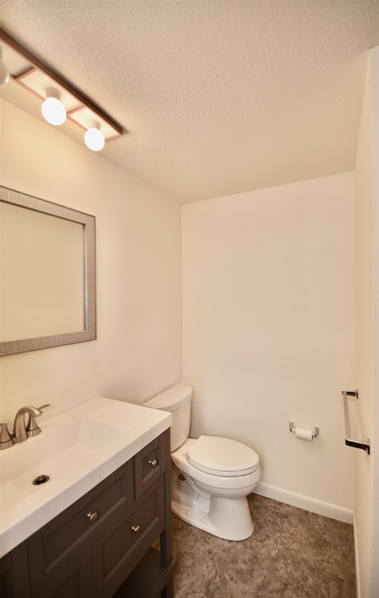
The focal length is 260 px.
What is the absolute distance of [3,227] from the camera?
110 cm

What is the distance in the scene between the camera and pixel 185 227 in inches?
92.2

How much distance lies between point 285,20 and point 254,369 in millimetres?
1880

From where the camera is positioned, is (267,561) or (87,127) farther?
(267,561)

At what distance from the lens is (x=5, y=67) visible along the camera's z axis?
2.93 ft

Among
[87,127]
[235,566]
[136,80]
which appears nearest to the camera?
[136,80]

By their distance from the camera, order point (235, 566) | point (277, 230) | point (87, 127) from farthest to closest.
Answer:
point (277, 230) > point (235, 566) > point (87, 127)

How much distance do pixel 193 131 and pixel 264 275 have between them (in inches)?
43.0

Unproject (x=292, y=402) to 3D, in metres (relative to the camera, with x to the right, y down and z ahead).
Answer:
(0.75, 0.75, 1.92)

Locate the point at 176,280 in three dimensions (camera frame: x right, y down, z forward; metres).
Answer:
(-0.11, -0.15, 2.27)

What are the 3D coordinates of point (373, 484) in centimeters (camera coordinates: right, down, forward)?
(62, 62, 89)

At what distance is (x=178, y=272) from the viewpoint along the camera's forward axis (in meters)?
2.30

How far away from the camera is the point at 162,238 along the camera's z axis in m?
2.08

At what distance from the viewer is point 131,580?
130 cm

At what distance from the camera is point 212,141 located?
4.65 ft

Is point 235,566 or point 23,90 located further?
point 235,566

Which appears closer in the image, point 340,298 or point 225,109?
point 225,109

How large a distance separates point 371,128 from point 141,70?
2.82ft

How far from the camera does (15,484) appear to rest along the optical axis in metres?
0.96

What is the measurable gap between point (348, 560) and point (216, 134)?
2.44 m

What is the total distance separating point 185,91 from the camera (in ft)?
3.53

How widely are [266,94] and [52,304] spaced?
133 centimetres

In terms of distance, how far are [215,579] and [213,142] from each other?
91.8 inches
